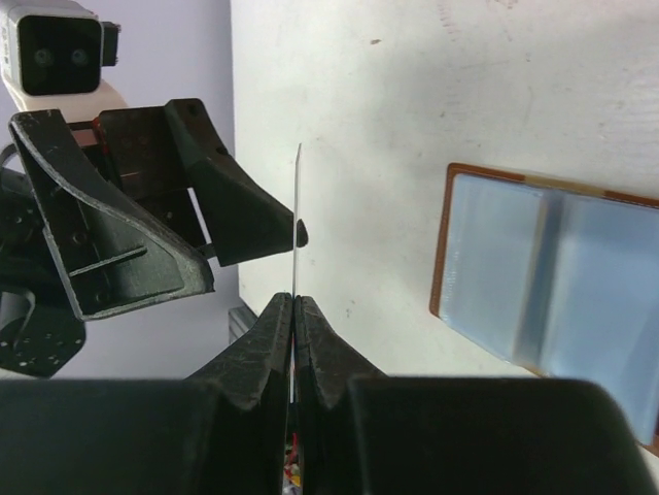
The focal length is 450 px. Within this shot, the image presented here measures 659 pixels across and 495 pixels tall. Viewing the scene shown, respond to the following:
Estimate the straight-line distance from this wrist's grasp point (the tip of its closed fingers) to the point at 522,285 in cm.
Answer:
14.7

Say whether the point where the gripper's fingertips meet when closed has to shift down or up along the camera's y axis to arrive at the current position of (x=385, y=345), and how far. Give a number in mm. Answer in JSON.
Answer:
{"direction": "down", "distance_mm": 65}

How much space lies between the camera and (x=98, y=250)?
0.211 metres

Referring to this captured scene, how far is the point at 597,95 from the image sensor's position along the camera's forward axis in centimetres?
20.9

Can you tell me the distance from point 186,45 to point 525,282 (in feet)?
2.140

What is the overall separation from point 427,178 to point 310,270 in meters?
0.220

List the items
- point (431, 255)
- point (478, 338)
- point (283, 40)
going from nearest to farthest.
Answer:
point (478, 338)
point (431, 255)
point (283, 40)

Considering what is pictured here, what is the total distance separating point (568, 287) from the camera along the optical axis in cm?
22.5

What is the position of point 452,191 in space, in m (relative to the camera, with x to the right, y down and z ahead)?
(0.076, -0.035, 0.285)

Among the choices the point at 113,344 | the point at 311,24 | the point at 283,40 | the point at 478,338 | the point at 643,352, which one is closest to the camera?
the point at 643,352

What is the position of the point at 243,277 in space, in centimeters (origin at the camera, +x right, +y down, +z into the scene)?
(-14.5, 5.1, 74.1)

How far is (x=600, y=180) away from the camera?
0.211 m

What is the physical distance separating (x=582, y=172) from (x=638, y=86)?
0.042 metres

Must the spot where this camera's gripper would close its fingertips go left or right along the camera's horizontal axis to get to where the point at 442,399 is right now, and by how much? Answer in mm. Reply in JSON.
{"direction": "right", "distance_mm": 21}

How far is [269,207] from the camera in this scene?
221mm

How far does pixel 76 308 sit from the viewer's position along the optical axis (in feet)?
0.665

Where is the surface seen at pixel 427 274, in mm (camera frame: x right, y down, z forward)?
(70, 19, 325)

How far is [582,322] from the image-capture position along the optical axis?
21.7 centimetres

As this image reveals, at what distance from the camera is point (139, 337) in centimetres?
76.2

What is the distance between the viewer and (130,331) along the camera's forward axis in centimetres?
75.3

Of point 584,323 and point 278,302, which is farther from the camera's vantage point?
point 584,323

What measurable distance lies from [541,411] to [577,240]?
0.214 meters

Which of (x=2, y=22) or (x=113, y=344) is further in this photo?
(x=113, y=344)

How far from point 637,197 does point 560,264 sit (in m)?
0.046

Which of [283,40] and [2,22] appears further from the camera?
[283,40]

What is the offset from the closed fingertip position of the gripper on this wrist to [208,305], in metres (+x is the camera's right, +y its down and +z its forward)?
(-0.210, 0.089, 0.659)

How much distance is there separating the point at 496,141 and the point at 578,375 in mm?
130
